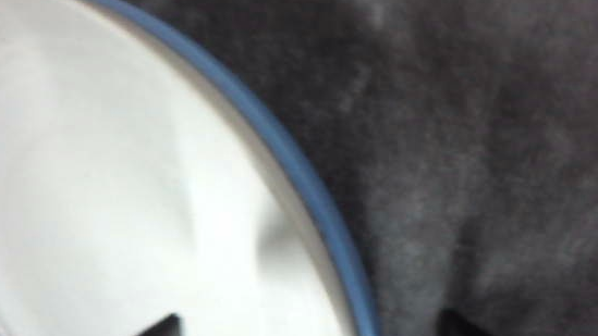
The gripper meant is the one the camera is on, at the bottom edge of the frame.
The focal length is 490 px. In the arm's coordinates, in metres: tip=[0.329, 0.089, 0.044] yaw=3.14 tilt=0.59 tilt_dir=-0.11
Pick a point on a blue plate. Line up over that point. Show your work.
Blue plate: pixel (334, 245)
Where the gripper would land: (326, 318)
Error right in the picture ≈ 0.011 m
Error up in the picture ≈ 0.029 m
Picture right, in the arm's axes = (cos(yaw), sin(yaw)) = (cos(3.14), sin(3.14)) = (-1.000, 0.002)
Picture up, in the arm's axes = (-sin(yaw), cos(yaw)) = (-0.002, -1.000)
Move = error right × picture right + error up × picture up = 0.011 × (-1.000, 0.002) + 0.029 × (-0.002, -1.000) = (-0.011, -0.029) m
New position = tip + move = (0.329, 0.089) + (-0.011, -0.029) = (0.318, 0.060) m
Length of the move = √((-0.011)² + (-0.029)²) = 0.031 m
Already lined up (within 0.02 m)? 0.031 ≥ 0.02, so no
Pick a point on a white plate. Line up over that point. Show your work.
White plate: pixel (94, 201)
Where the gripper would land: (326, 318)
Error right in the picture ≈ -0.093 m
Error up in the picture ≈ 0.016 m
Picture right, in the arm's axes = (cos(yaw), sin(yaw)) = (cos(3.14), sin(3.14)) = (-1.000, 0.002)
Picture up, in the arm's axes = (-sin(yaw), cos(yaw)) = (-0.002, -1.000)
Move = error right × picture right + error up × picture up = -0.093 × (-1.000, 0.002) + 0.016 × (-0.002, -1.000) = (0.093, -0.016) m
New position = tip + move = (0.329, 0.089) + (0.093, -0.016) = (0.422, 0.073) m
Length of the move = √(0.093² + (-0.016)²) = 0.094 m
Already lined up (within 0.02 m)? 0.094 ≥ 0.02, so no
